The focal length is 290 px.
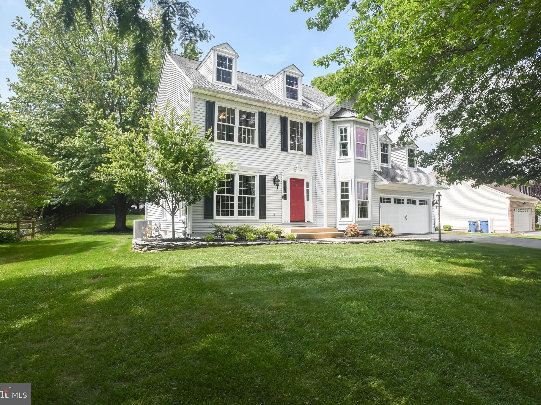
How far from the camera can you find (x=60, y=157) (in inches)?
741

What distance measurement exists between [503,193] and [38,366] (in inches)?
1201

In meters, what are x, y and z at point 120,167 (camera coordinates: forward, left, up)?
(10.24, 5.35, 1.25)

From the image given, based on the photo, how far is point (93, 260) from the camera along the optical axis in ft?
24.6

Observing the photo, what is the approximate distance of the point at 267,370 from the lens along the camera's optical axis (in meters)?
2.55

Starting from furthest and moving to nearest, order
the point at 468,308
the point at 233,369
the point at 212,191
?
the point at 212,191 → the point at 468,308 → the point at 233,369

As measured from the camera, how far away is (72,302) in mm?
4064

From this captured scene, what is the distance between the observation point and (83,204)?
26.1m

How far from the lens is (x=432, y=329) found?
3390 mm

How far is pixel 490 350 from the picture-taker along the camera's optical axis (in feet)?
10.1

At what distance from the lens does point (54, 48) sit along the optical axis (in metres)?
20.4

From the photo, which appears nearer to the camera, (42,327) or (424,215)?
(42,327)

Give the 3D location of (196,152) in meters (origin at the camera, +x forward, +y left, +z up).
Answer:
(9.94, 2.55, 1.72)

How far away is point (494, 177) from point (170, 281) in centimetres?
1108

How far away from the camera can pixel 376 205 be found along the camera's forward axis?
1557 cm

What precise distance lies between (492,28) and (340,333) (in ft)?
17.1

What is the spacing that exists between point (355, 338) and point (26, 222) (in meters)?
18.0

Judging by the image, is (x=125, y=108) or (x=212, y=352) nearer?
(x=212, y=352)

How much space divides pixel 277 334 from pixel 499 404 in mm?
1956

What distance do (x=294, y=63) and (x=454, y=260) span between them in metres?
11.1

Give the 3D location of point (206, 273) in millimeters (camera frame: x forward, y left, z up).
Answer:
(5703, 1267, -1407)

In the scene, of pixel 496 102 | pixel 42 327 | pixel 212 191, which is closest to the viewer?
pixel 42 327

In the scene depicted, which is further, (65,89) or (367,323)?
(65,89)
